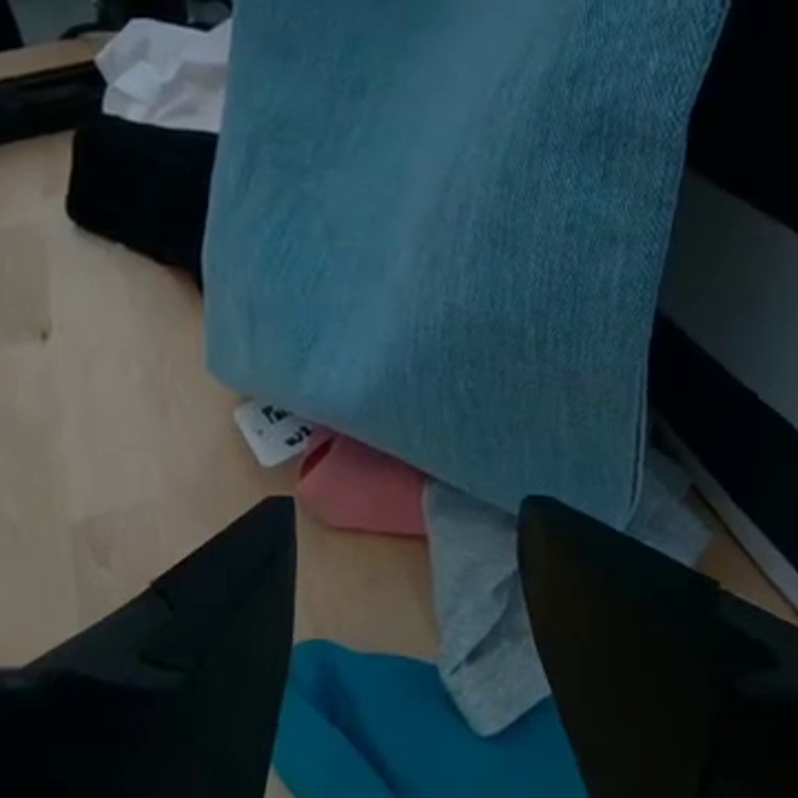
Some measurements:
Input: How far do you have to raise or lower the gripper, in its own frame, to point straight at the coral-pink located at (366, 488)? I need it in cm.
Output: down: 9
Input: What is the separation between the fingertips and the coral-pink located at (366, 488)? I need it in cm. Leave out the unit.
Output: 20
